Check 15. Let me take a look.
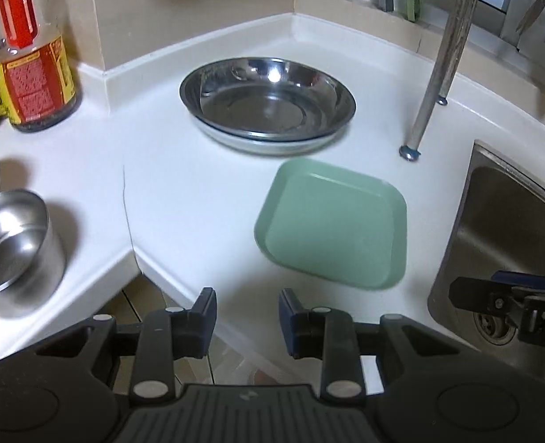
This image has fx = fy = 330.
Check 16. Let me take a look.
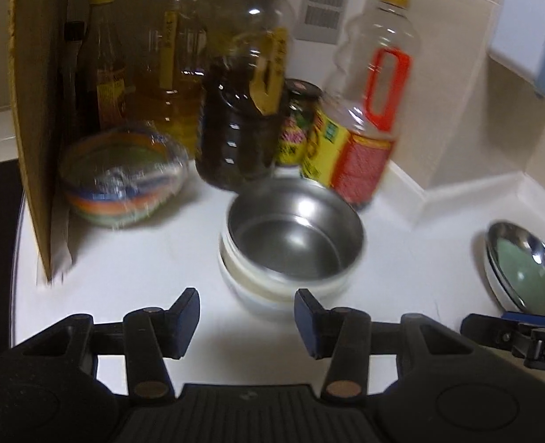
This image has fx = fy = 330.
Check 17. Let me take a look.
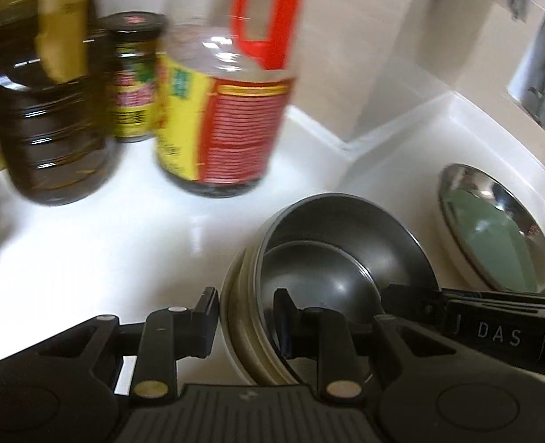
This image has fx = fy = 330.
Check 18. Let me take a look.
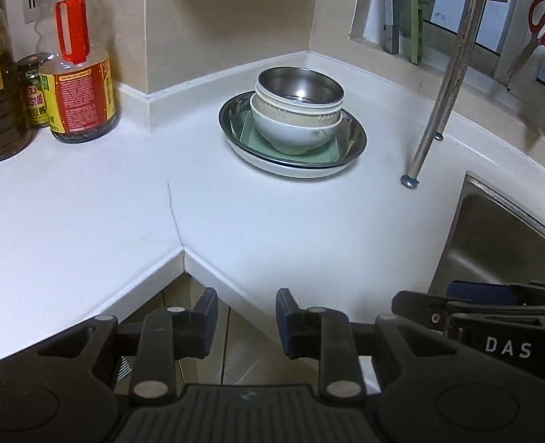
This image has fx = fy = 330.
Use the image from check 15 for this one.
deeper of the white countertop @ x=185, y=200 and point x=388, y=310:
the white countertop @ x=185, y=200
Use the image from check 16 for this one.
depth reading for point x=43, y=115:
26.6 cm
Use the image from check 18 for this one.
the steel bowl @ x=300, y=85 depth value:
44.3 cm
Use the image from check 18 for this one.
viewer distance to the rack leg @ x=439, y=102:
38.9 cm
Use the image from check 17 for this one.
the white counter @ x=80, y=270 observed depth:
21.4 cm
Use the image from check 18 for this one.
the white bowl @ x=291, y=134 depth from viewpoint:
39.7 cm
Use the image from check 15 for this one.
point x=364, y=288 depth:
27.1 cm
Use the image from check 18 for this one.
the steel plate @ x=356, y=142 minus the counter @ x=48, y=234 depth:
14.6 cm
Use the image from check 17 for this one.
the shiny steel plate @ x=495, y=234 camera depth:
36.1 cm
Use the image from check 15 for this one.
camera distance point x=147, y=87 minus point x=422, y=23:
-10.3 cm
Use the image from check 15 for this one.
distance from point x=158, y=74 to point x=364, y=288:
40.5 cm
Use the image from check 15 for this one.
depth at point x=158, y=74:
43.7 cm
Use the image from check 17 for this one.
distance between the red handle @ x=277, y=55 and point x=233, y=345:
17.4 cm
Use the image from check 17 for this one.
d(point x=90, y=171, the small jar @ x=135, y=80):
9.0 cm
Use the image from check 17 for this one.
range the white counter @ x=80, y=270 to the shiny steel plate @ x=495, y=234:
45.7 cm
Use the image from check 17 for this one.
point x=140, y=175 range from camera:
28.7 cm
